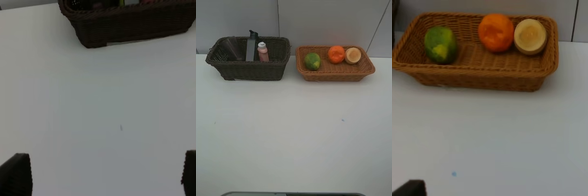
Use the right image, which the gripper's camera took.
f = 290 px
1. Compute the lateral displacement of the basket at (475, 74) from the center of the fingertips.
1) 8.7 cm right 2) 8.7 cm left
2
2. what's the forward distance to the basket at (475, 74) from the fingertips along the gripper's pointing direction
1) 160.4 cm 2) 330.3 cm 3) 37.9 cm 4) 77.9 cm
3
